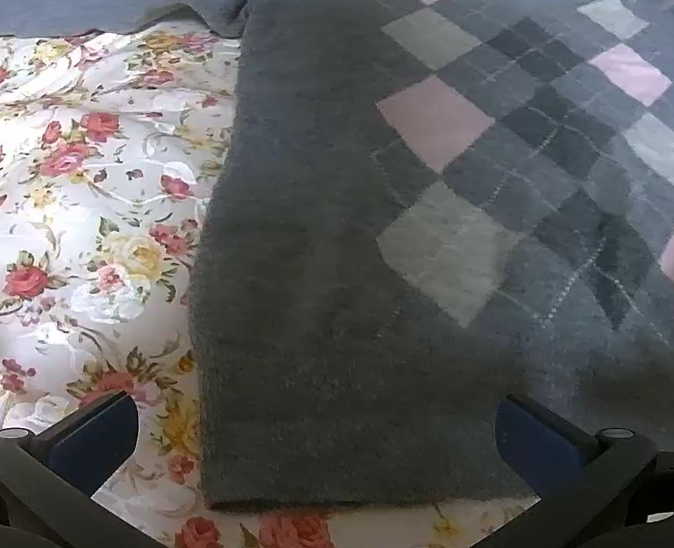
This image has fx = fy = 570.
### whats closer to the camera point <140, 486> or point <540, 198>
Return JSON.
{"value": "point <140, 486>"}

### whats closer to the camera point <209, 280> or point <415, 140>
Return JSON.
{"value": "point <209, 280>"}

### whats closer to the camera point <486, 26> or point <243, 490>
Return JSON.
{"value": "point <243, 490>"}

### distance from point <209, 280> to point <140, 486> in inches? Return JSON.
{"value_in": 3.2}

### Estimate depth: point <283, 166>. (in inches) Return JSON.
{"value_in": 10.0}

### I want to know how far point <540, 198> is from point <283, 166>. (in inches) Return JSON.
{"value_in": 4.6}

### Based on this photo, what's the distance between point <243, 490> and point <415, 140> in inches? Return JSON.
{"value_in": 7.2}

